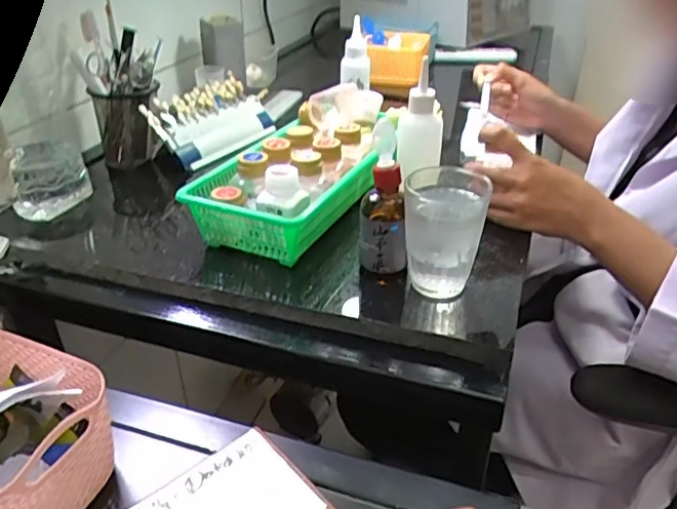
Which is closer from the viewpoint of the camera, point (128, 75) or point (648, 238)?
point (648, 238)

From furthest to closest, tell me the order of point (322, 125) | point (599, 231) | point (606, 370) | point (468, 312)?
point (322, 125) → point (606, 370) → point (599, 231) → point (468, 312)

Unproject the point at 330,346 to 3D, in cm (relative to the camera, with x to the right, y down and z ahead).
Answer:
(-0.6, 7.6, 47.4)

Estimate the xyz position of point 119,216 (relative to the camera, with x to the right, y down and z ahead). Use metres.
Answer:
(-0.297, -0.052, 0.781)

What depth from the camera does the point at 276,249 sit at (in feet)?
1.68

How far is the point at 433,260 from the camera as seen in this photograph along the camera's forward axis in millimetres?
455

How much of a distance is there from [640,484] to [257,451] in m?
0.51

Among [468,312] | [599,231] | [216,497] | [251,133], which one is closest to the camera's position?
[216,497]

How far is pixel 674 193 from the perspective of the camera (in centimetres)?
57.5

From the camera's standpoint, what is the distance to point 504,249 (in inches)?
22.31

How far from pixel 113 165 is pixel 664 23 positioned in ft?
2.05

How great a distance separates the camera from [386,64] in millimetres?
1032

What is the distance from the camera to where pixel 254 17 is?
1.17m

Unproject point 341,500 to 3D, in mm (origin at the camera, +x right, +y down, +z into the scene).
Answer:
(2, 170, 398)

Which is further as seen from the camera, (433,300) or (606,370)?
(606,370)

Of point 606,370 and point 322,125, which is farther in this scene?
point 322,125

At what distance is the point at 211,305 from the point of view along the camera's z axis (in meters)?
0.50

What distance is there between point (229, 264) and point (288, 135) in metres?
0.14

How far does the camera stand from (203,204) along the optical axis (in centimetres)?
50.7

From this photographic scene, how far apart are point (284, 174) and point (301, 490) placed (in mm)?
262

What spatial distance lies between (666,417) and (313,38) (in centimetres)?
118.3

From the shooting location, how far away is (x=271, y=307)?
0.48 m

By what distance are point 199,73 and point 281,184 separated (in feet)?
1.40
